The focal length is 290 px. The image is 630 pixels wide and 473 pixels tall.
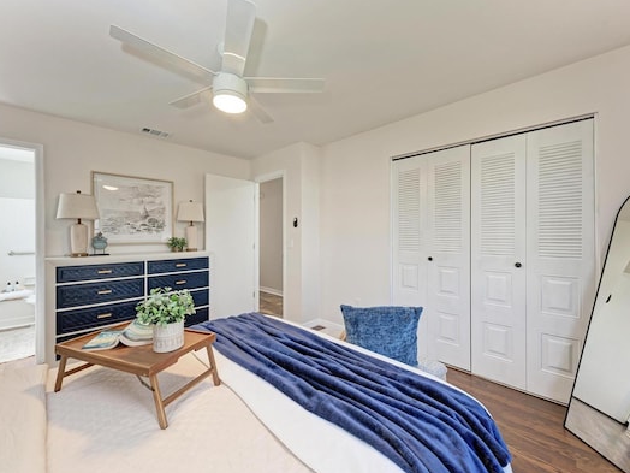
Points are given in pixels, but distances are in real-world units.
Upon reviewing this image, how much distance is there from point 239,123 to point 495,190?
8.61 ft

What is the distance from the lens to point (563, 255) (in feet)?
7.20

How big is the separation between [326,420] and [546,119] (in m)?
2.62

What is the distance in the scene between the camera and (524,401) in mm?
2250

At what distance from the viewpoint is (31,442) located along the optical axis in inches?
35.6

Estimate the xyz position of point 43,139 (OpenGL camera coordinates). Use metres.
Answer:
(-2.74, 0.99, -2.87)

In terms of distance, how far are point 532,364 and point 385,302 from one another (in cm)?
137

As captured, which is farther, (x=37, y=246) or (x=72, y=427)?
(x=37, y=246)

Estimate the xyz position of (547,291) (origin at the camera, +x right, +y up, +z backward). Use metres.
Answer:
(1.81, -0.43, -2.26)

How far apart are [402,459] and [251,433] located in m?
0.51

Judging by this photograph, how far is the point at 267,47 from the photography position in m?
1.84

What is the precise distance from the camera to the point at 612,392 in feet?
5.92

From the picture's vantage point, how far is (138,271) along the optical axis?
123 inches

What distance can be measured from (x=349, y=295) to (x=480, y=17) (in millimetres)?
2883

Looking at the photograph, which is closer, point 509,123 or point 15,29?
point 15,29

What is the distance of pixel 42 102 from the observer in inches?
103

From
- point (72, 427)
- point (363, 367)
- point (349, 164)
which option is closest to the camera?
point (72, 427)

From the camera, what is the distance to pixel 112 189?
10.8 ft

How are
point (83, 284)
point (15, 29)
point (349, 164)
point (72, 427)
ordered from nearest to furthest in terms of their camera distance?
1. point (72, 427)
2. point (15, 29)
3. point (83, 284)
4. point (349, 164)

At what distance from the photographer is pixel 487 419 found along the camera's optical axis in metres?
1.16

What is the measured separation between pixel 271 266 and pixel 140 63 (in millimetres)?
4711

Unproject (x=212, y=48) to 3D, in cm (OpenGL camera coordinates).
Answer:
(-67, 122, -185)

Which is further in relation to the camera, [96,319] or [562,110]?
[96,319]
